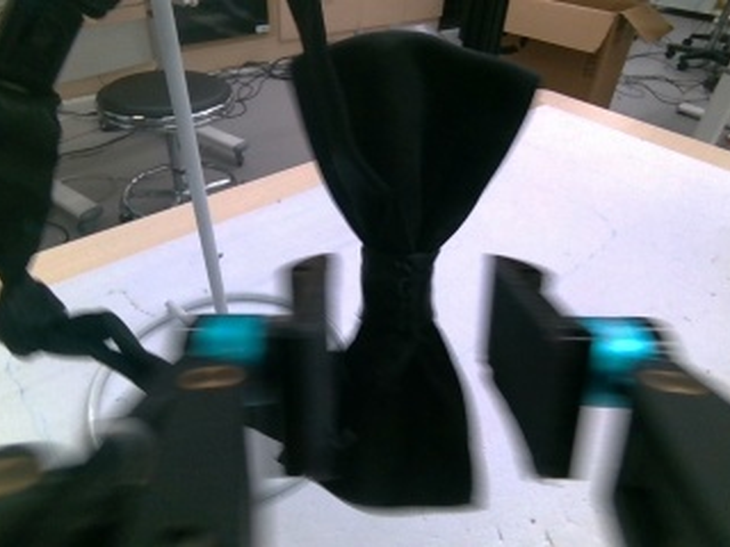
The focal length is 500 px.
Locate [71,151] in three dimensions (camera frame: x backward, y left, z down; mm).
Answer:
(-1772, 1058, -441)

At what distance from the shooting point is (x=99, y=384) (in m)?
0.257

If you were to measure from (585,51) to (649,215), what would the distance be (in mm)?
1625

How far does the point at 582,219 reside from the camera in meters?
0.413

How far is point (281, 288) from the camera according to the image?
32.4 cm

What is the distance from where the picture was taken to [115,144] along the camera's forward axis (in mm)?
1827

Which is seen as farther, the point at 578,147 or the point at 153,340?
the point at 578,147

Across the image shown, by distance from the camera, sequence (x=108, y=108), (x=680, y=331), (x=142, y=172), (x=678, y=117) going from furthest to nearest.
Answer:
(x=678, y=117), (x=142, y=172), (x=108, y=108), (x=680, y=331)

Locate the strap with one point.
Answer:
(7, 172)

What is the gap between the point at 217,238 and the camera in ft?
1.193

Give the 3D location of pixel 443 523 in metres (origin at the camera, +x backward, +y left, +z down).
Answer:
(-0.213, -0.034, 0.108)

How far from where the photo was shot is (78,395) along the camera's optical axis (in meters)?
0.252

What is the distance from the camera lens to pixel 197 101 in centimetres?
115.4

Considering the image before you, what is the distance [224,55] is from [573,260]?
8.792 feet

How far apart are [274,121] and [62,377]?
79.91 inches

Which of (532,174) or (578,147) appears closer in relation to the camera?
(532,174)

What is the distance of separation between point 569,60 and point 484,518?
1.999 m

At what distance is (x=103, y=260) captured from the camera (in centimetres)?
35.6
